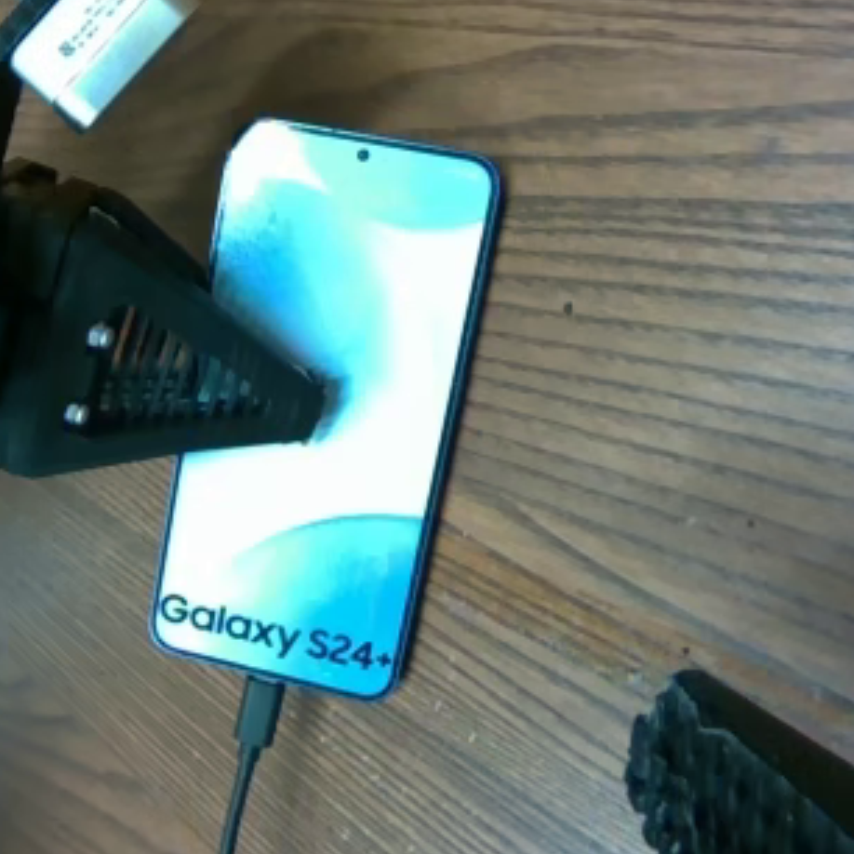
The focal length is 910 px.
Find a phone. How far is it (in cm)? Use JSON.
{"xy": [355, 219], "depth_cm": 26.0}
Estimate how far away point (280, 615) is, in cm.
27.0
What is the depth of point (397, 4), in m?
0.273
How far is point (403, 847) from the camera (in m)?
0.264
